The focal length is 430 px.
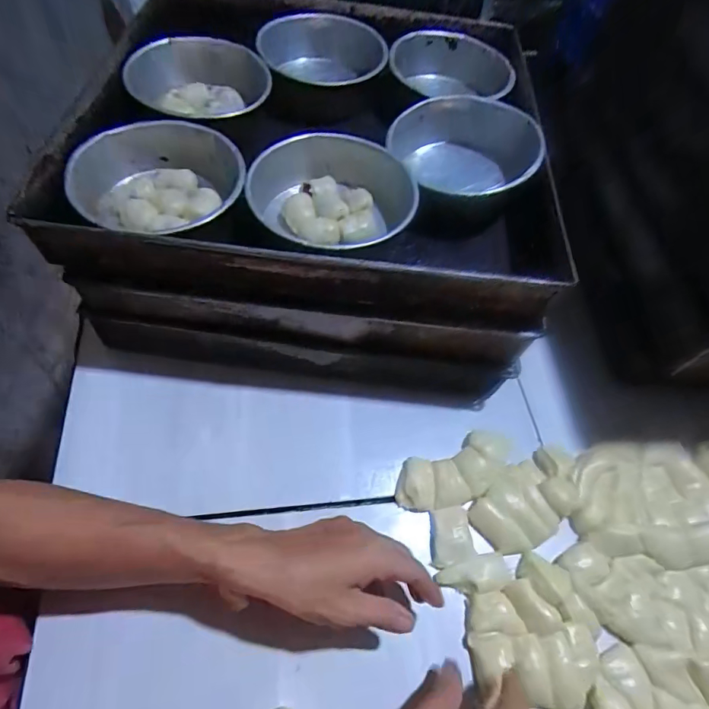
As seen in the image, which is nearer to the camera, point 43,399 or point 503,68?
point 503,68

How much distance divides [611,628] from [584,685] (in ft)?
0.199

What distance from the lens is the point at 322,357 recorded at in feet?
1.487

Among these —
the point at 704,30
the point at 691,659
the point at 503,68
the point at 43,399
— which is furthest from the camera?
the point at 43,399

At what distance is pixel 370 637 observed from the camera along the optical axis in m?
0.358

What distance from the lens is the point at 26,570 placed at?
0.274m

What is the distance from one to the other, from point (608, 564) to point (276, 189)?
48.7cm

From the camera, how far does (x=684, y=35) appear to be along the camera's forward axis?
445mm

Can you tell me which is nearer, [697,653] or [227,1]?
[697,653]

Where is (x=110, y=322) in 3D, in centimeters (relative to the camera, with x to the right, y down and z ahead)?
(-24.8, -3.2, 42.4)

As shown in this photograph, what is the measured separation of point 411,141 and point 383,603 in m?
0.483

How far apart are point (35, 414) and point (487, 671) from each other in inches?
38.01

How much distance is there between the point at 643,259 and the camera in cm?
52.2

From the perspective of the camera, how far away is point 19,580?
0.276 m

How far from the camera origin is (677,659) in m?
0.360

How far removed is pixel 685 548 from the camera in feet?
1.352

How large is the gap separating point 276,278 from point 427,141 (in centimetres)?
28.0

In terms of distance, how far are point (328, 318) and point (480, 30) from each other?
0.460 metres

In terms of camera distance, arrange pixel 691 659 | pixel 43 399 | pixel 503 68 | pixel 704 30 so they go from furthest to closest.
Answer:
pixel 43 399, pixel 503 68, pixel 704 30, pixel 691 659

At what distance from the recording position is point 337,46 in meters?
0.614

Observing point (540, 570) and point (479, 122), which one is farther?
point (479, 122)

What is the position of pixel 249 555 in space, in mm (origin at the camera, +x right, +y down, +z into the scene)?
(-75, 142, 294)

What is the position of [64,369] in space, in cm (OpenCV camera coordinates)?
(-72.8, 3.8, 103.2)
